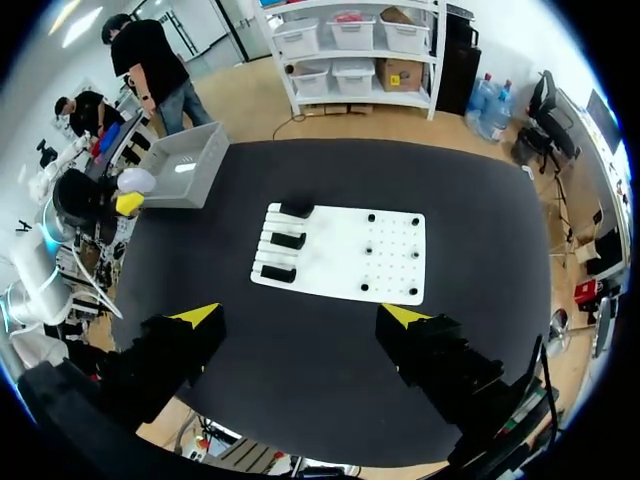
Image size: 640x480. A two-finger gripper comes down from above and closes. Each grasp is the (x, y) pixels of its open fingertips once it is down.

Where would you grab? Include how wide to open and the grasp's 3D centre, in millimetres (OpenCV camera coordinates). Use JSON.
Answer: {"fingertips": [[167, 212], [176, 193]], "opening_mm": 54, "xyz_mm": [-338, -75, 446]}

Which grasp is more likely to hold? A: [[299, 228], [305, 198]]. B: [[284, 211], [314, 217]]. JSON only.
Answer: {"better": "A", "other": "too_narrow"}

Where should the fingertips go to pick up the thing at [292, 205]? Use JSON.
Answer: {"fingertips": [[279, 214], [320, 210]]}

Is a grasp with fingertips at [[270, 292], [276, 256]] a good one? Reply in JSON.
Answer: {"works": true}

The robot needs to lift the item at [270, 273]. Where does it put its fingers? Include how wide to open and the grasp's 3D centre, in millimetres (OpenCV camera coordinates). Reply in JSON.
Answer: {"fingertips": [[279, 287], [281, 262]], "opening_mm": 43, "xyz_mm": [-46, 70, 351]}

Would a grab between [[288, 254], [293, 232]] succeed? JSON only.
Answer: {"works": true}

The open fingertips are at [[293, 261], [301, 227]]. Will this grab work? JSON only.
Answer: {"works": true}

